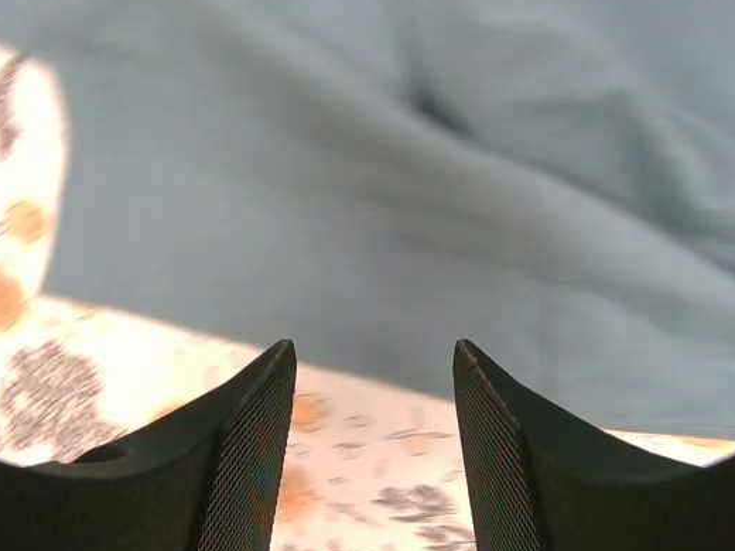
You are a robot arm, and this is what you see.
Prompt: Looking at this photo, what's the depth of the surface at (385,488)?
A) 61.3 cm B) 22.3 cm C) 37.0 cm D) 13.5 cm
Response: B) 22.3 cm

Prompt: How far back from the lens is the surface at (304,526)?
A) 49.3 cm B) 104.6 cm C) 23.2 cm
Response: C) 23.2 cm

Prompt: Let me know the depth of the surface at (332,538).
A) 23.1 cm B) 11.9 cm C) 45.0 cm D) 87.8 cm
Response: A) 23.1 cm

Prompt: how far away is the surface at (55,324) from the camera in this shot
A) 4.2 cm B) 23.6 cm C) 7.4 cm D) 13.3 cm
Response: B) 23.6 cm

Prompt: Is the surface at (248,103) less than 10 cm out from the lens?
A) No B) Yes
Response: A) No

